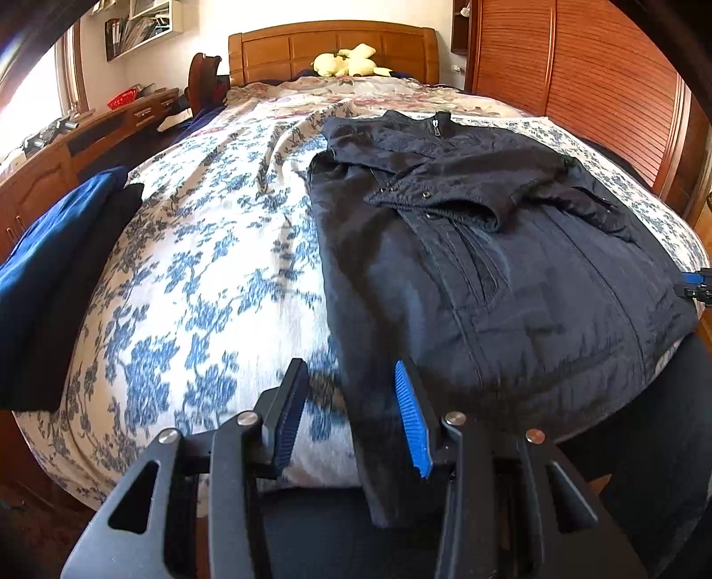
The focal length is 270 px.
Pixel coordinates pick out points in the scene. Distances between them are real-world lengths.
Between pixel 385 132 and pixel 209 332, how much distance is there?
417 millimetres

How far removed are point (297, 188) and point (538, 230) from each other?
25.9 centimetres

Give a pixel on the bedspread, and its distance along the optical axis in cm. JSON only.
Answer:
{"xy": [200, 275], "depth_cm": 18.6}

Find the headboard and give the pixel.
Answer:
[332, 48]

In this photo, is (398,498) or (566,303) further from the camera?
(566,303)

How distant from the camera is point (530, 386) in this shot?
11.3 centimetres

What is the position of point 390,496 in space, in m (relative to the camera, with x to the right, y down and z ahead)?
(0.015, 0.083, 0.090)

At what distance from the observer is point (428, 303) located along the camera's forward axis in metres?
0.141

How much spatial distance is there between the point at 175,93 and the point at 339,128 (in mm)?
1811

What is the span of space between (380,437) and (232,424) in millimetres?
64

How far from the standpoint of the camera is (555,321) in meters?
0.133

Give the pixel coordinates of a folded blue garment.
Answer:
(48, 267)

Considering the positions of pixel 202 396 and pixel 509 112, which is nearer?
pixel 202 396

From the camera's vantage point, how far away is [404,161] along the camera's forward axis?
33.3 centimetres

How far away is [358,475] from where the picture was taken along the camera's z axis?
0.108 metres

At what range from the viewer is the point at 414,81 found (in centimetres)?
130.7

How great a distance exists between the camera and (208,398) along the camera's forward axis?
0.117 meters

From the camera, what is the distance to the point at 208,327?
0.476ft

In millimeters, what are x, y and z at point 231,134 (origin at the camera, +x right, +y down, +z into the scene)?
(-288, -379, 515)

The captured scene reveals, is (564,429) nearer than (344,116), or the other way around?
(564,429)
